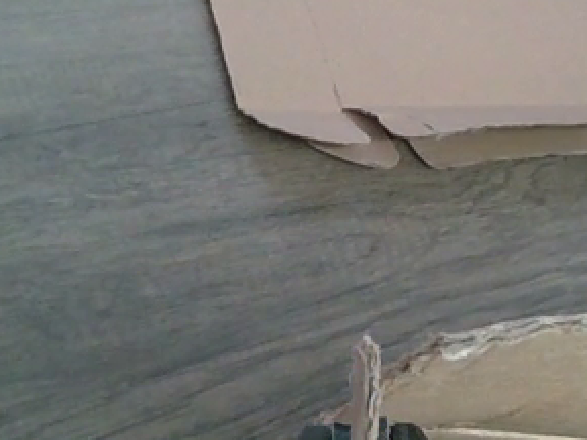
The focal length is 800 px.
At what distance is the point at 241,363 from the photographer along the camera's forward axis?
0.338 metres

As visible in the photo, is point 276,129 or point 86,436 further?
point 276,129

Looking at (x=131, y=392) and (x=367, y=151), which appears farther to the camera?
(x=367, y=151)

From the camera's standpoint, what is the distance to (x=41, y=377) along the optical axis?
0.315 metres

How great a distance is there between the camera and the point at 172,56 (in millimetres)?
439

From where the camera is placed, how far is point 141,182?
382 millimetres

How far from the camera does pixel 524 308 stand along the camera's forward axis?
389 mm

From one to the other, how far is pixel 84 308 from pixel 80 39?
0.538 feet

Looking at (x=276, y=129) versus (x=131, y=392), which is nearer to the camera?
(x=131, y=392)

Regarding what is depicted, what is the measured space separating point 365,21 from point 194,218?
189 millimetres

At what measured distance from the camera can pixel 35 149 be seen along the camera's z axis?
1.244 ft

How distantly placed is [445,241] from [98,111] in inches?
7.29

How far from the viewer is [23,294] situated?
0.335 m

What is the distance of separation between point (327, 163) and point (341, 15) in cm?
12.1

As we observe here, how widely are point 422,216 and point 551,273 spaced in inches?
2.86

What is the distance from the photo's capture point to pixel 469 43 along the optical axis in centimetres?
50.0

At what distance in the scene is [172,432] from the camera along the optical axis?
31.4 cm

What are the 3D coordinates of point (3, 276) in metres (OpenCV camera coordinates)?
(-0.118, 0.023, 0.338)

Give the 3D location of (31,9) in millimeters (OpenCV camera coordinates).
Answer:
(-140, -114, 436)

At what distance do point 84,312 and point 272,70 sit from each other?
177 mm

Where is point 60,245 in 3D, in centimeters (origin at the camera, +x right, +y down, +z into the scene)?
(-9.9, 1.1, 35.2)
